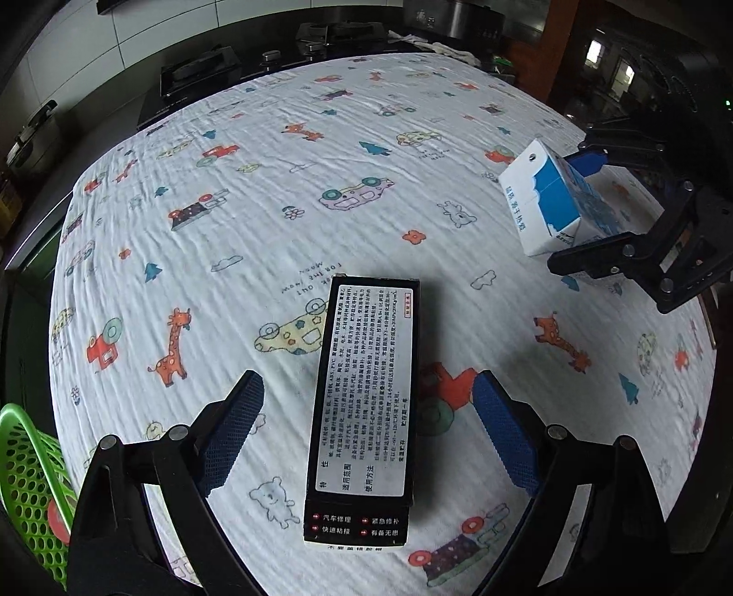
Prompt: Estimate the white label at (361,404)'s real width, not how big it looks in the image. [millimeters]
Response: 36

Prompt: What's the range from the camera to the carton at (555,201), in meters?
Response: 0.116

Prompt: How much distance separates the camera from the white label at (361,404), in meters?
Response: 0.113

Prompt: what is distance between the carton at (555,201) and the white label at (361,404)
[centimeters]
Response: 13.6

